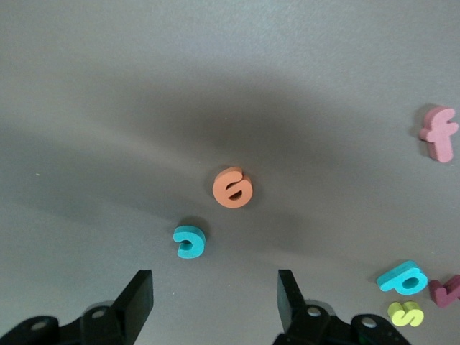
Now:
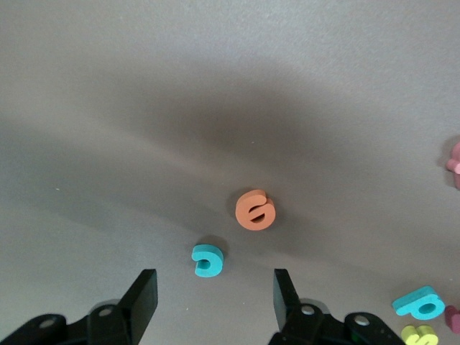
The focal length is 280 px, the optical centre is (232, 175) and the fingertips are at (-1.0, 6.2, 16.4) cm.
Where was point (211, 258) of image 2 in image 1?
[193, 239]
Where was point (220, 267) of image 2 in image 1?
[202, 248]
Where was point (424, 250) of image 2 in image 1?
[404, 224]
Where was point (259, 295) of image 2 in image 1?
[244, 277]
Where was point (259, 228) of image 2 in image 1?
[237, 205]
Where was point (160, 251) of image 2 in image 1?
[144, 236]
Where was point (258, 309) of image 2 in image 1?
[244, 291]
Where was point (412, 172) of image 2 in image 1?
[386, 144]
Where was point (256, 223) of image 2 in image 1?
[233, 200]
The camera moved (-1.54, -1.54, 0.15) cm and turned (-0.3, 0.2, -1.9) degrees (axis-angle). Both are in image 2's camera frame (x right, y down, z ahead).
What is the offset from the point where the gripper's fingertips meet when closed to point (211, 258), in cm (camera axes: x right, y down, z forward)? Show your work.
Same point in image 1: (193, 239)
Lens distortion: small
With the camera's turn undone = (193, 239) rotated by (0.3, -0.2, 1.9) degrees = (190, 236)
Parallax in y = 236 − 258 = -22 px
Pixels from centre = 236 − 175 = 61 px
Depth = (focal length × move down − pixels from centre × move ahead) ÷ parallax = (280 × (-1.54) − 61 × 0.15) ÷ (-22) = (-431.2 − 9.15) ÷ (-22) = -440.35 ÷ (-22) = 20.0 cm
Right of the camera = (x − centre x) × depth ÷ focal length = (211 − 232) × 20.0 ÷ 280 = -1.5 cm
Down from the camera = (y − centre y) × depth ÷ focal length = (258 − 175) × 20.0 ÷ 280 = 5.9 cm
From the fingertips = (right, down, depth) − fingertips = (-1.5, 5.9, 20.0) − (-1.0, 6.2, 16.4) = (-0.5, -0.3, 3.6) cm
Would closing now pinch that exact spot? no
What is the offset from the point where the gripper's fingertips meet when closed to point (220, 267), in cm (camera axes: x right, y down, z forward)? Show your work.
Same point in image 1: (202, 248)
Lens distortion: small
With the camera's turn undone = (202, 248) rotated by (0.3, -0.2, 1.9) degrees = (199, 245)
Parallax in y = 245 − 267 = -22 px
Pixels from centre = 245 − 175 = 70 px
Depth = (focal length × move down − pixels from centre × move ahead) ÷ parallax = (280 × (-1.54) − 70 × 0.15) ÷ (-22) = (-431.2 − 10.5) ÷ (-22) = -441.7 ÷ (-22) = 20.1 cm
Right of the camera = (x − centre x) × depth ÷ focal length = (220 − 232) × 20.1 ÷ 280 = -0.9 cm
Down from the camera = (y − centre y) × depth ÷ focal length = (267 − 175) × 20.1 ÷ 280 = 6.6 cm
From the fingertips = (right, down, depth) − fingertips = (-0.9, 6.6, 20.1) − (-1.0, 6.2, 16.4) = (0.1, 0.4, 3.7) cm
Would closing now pinch that exact spot? no
